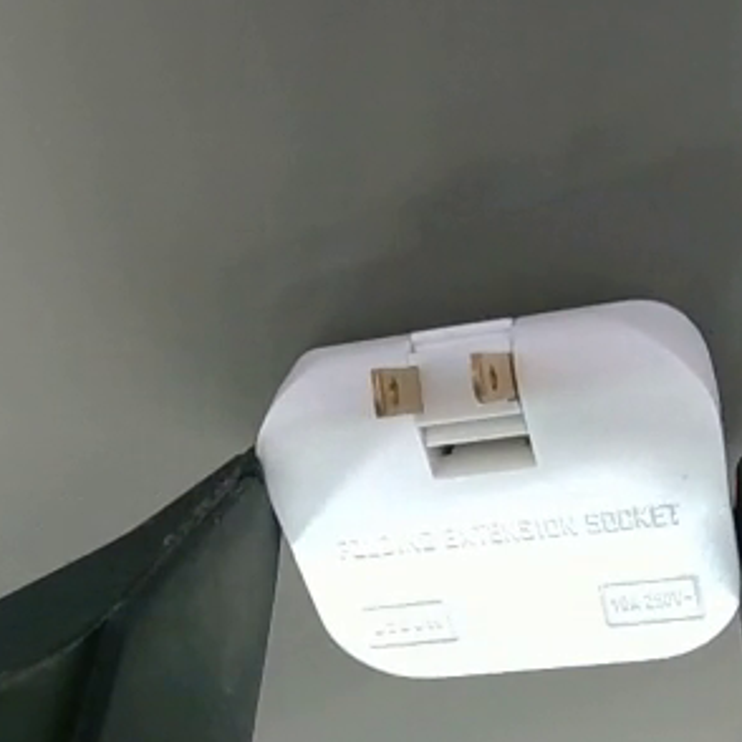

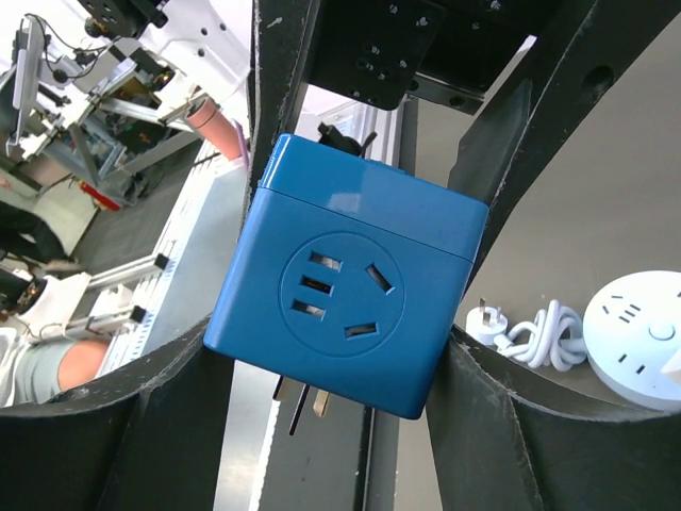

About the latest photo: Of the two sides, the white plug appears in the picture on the right.
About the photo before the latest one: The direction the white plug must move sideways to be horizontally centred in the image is left.
